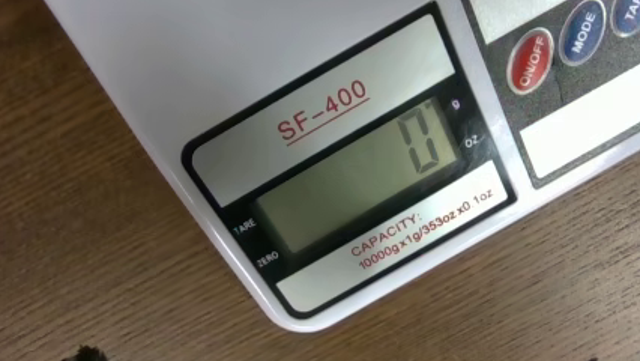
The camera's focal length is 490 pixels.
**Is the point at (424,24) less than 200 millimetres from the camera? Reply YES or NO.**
YES

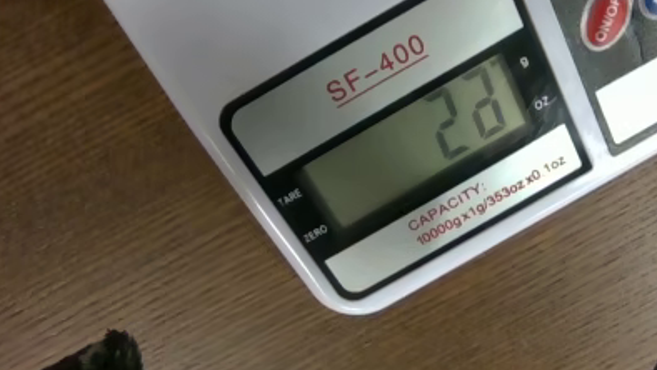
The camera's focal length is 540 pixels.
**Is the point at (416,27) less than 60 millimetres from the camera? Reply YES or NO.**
NO

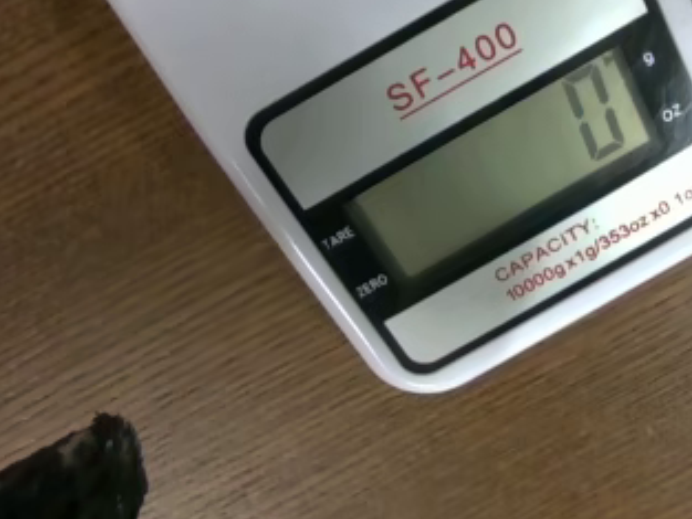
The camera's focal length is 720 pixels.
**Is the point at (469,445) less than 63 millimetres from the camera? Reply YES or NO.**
NO

